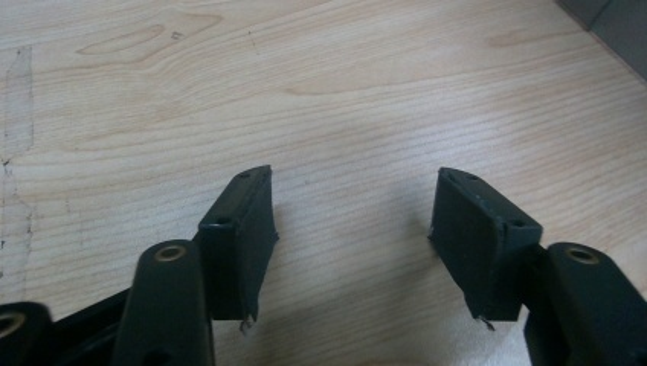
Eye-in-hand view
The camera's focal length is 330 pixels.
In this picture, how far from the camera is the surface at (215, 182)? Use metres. Maybe 0.114 metres.
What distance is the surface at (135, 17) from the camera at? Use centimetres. I'd say 14.9 centimetres.
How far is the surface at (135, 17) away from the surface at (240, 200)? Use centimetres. It comes to 12.8 centimetres.
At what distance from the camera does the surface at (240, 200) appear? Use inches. It's 2.9 inches away.
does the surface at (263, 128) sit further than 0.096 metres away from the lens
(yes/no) yes
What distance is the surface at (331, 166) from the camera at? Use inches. Somewhere near 4.6 inches.
